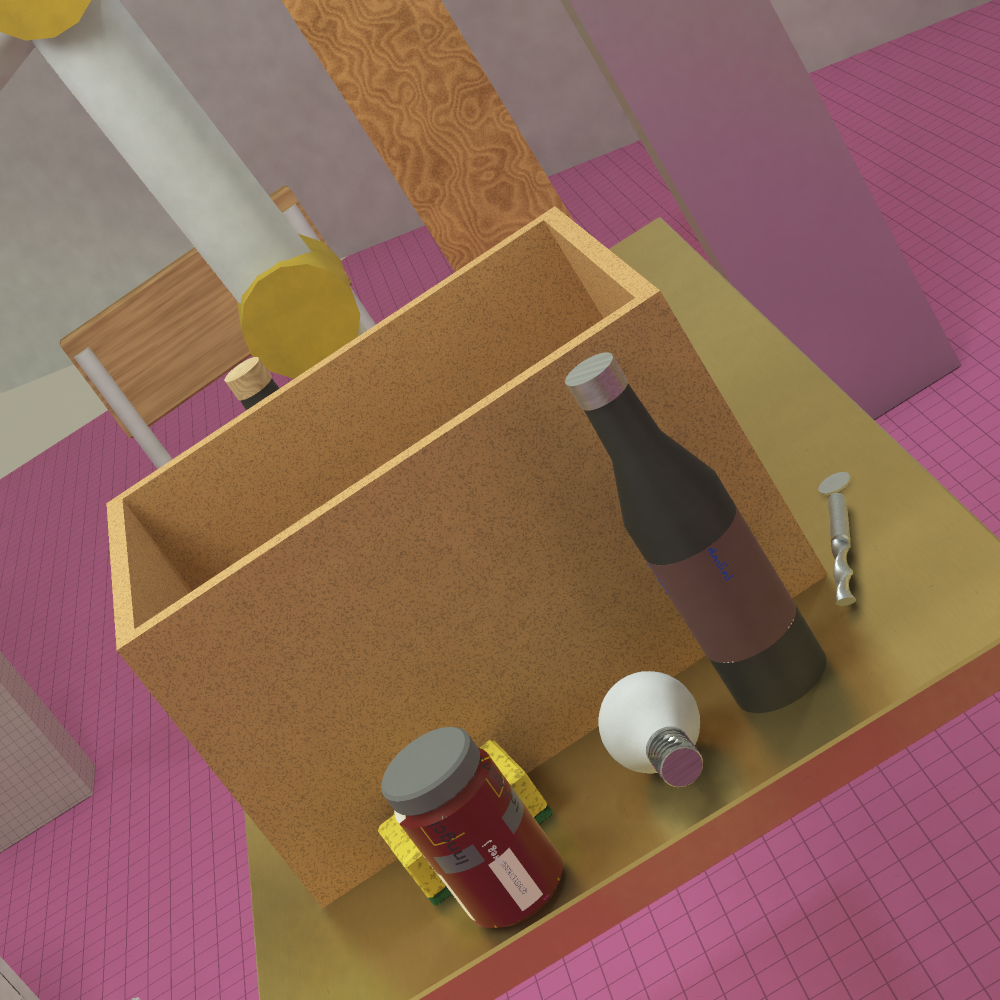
(1) Roughly how long would you say the bottle at pixel (700, 548) is in metres?
Solution: 0.236
(2) The bottle at pixel (700, 548) less wide than 0.09 m?
Solution: yes
(3) How much jaw opening does the bulb require in metres?
Solution: 0.057
(4) For the coin and the bottle at pixel (700, 548), which is farther from the camera?
Solution: coin
(5) Tell me how wide the jar is. Answer in metres.
Solution: 0.061
